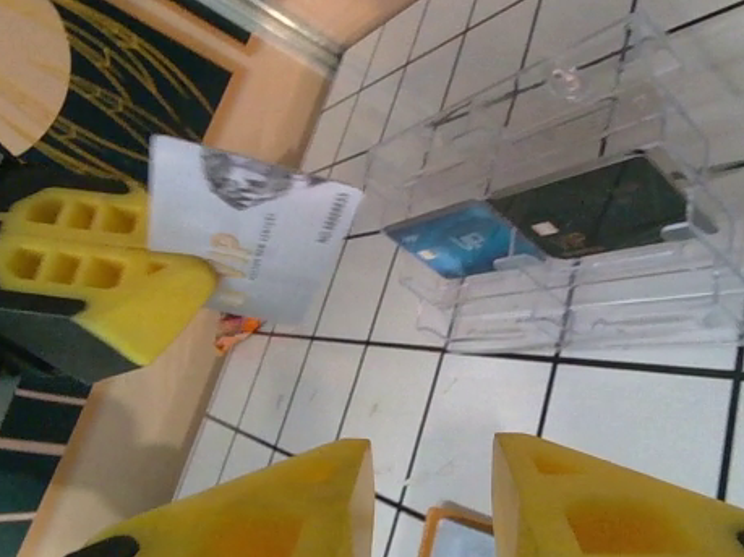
Prompt: Seen in the photo, is the blue card at (449, 240) positioned left or right of the pale card at (247, 235)?
Response: right

Prompt: Going by the image alone, is the pale card at (247, 235) on the right or the left of the dark card at (595, 208)?
Response: left

Prompt: Does the pale card at (247, 235) have to move farther from or closer to the camera to get to the dark card at (595, 208)?
Response: farther

Prompt: The blue card at (449, 240) is fixed. To meet it, should the pale card at (247, 235) go farther from the camera or closer to the camera? Reply with one of those two words.
Response: farther

